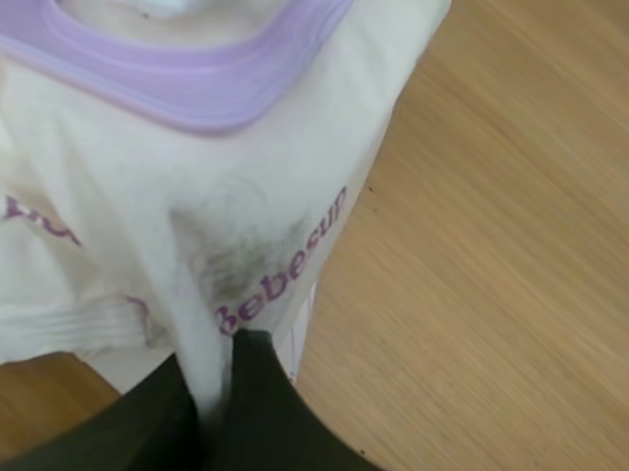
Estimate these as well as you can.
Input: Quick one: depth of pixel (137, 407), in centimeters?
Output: 8.6 centimeters from the camera.
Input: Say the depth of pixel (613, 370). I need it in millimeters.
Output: 227 millimeters.
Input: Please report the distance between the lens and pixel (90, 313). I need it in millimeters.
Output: I'd estimate 138 millimeters.
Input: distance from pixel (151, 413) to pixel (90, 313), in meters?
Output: Around 0.064 meters, point to point.
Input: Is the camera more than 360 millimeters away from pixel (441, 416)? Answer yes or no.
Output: no
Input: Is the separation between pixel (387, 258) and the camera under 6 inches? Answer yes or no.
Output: no
